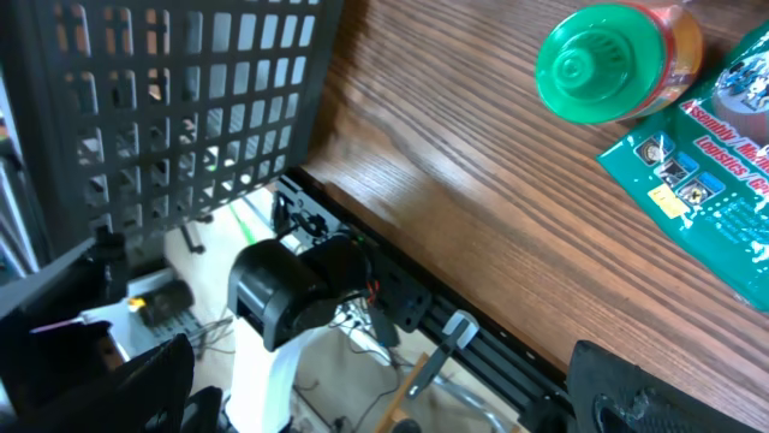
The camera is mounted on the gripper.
Estimate the straight-line distance from the gripper tips to the green lid. Answer in centimetres.
Answer:
11.9
Estimate the straight-line distance from the gripper tips to the mint-green packet. Answer in centimetres.
Answer:
24.2
